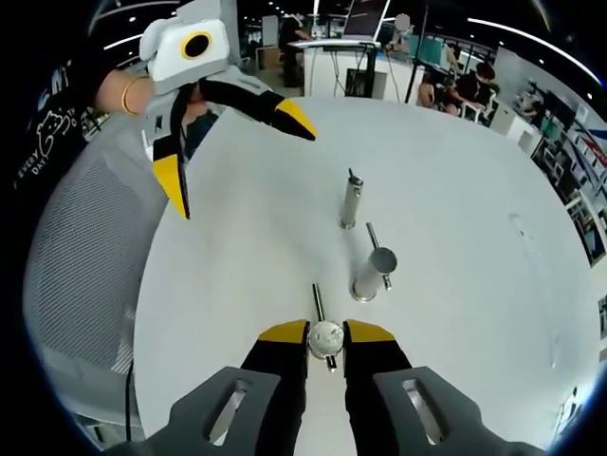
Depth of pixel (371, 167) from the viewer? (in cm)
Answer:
Approximately 27.8 centimeters.
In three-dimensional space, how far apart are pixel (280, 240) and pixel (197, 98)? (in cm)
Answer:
Approximately 18.0 centimeters.
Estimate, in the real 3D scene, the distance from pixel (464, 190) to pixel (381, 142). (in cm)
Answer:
Approximately 16.9 centimeters.
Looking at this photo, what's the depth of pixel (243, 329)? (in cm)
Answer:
Approximately 15.5 centimeters.
